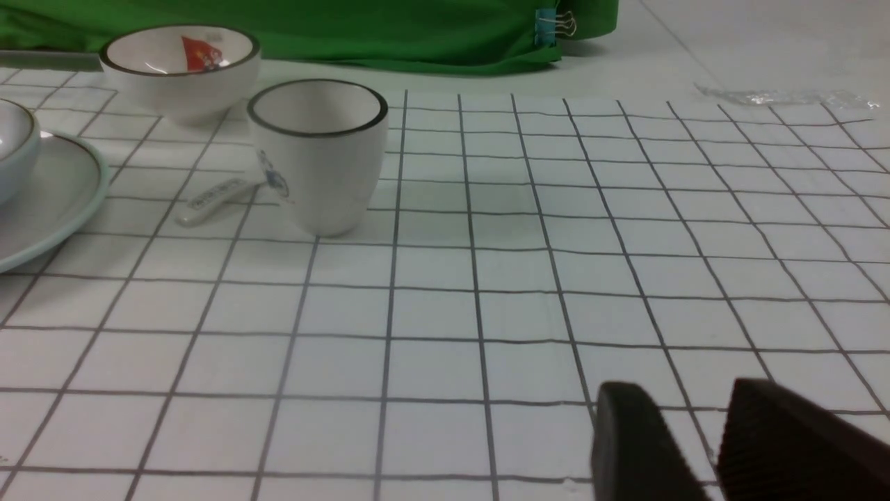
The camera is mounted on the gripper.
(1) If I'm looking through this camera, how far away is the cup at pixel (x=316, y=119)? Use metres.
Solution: 0.397m
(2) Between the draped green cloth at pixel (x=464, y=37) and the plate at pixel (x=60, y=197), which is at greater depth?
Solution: the draped green cloth
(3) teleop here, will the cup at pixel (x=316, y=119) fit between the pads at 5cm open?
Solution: no
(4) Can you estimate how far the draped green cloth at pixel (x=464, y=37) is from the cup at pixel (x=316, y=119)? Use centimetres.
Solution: 28.4cm
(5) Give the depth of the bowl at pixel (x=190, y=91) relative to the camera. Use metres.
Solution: 0.459m
